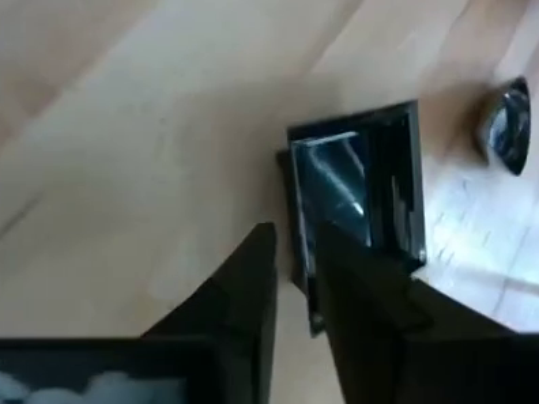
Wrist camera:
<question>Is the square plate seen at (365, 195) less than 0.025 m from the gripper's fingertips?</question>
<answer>no</answer>
